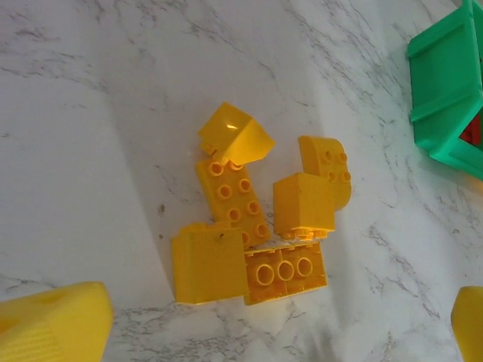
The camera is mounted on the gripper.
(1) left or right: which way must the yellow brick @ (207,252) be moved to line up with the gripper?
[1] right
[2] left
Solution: 1
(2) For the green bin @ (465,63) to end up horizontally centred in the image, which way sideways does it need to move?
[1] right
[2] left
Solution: 2
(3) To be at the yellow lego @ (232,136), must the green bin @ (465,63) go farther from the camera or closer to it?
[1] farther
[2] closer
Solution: 2
